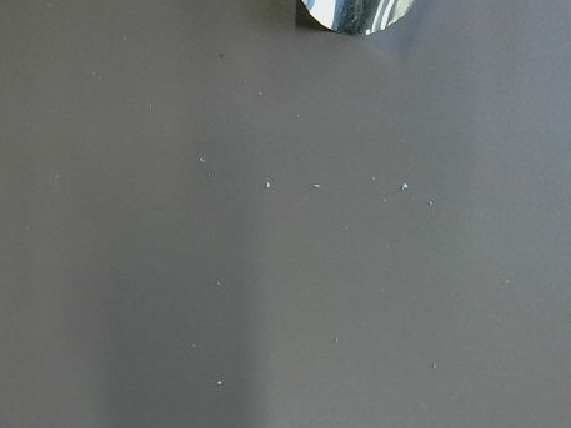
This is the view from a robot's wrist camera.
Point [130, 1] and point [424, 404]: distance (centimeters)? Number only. 29.8
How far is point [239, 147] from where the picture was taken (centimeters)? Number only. 34.6
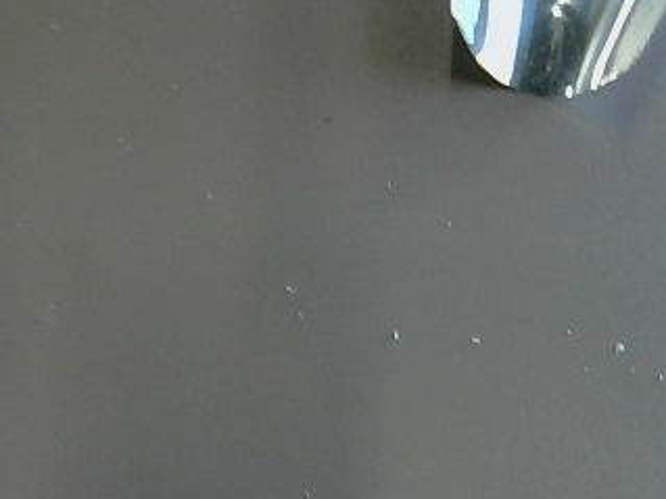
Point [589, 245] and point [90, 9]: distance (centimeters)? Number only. 20.8
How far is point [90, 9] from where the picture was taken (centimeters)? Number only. 38.0
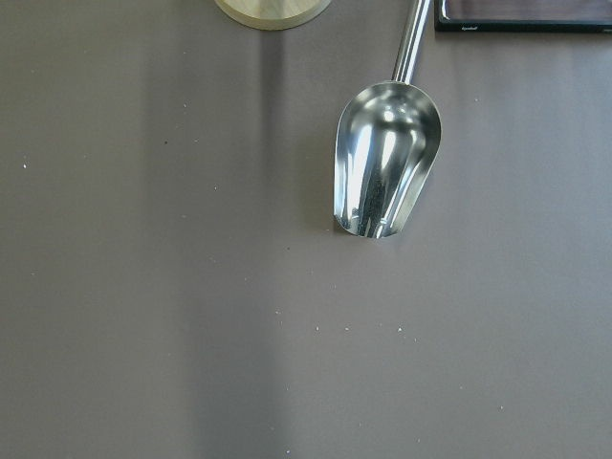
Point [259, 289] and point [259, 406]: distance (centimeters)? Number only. 11.4
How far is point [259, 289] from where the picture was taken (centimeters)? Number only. 44.1
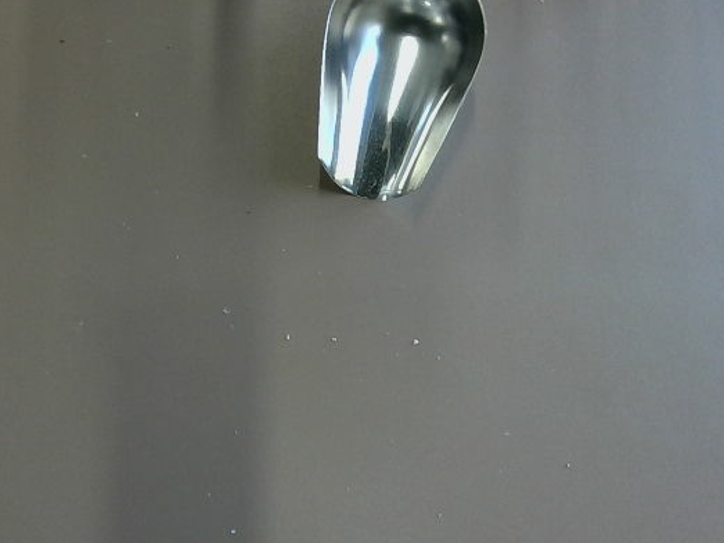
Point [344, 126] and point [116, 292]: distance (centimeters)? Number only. 17.6
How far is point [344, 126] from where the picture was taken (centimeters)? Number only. 39.6
